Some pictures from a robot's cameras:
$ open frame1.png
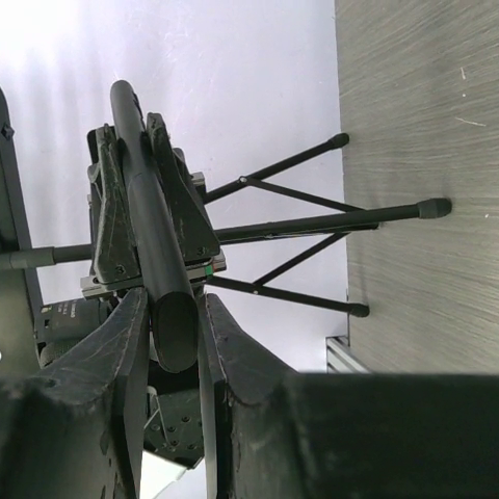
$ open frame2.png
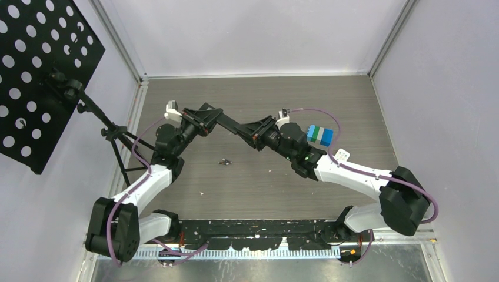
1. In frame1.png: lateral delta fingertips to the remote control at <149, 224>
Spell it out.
One centimetre left.
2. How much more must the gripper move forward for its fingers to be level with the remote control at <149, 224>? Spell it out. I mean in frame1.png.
Two centimetres.
